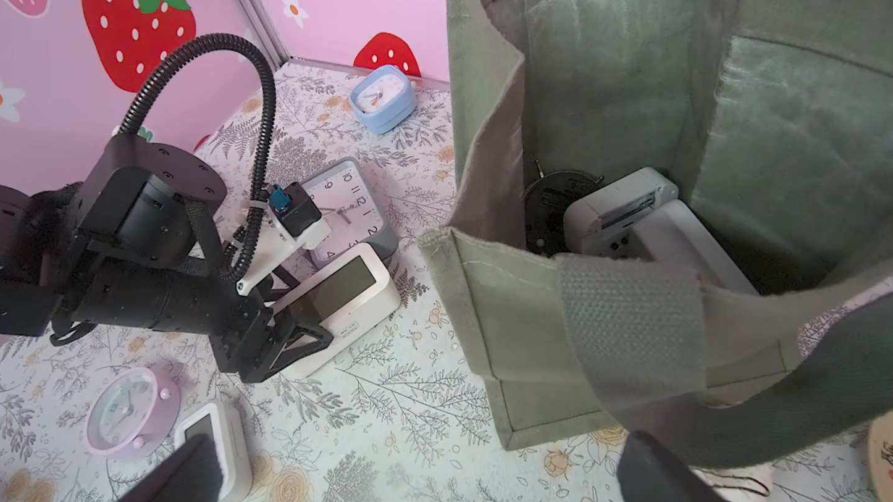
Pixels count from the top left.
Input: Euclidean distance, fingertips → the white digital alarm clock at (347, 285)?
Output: 34.4 cm
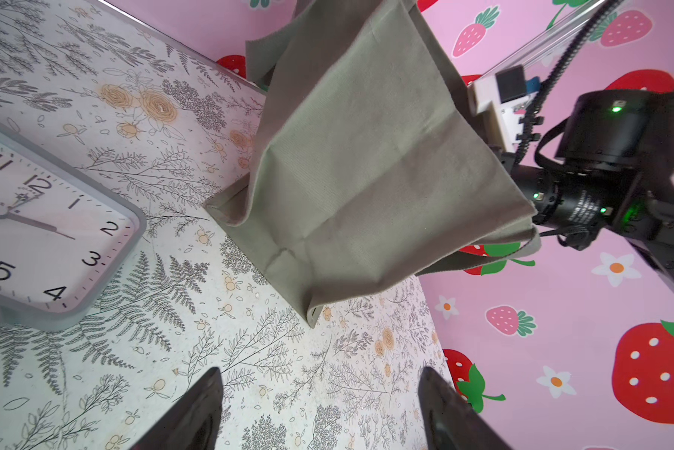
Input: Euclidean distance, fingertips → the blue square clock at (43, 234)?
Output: 25.5 cm
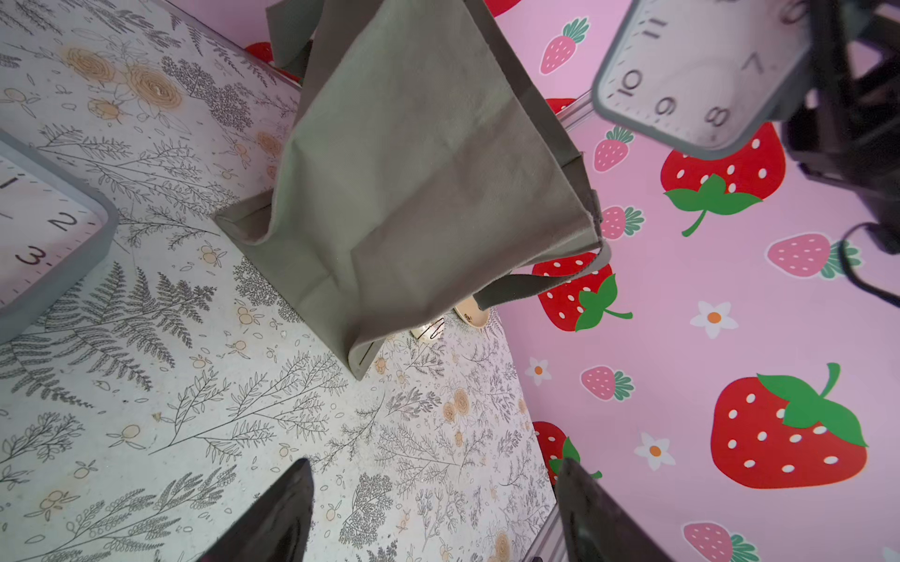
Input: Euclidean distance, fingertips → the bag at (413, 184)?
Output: 21.1 cm
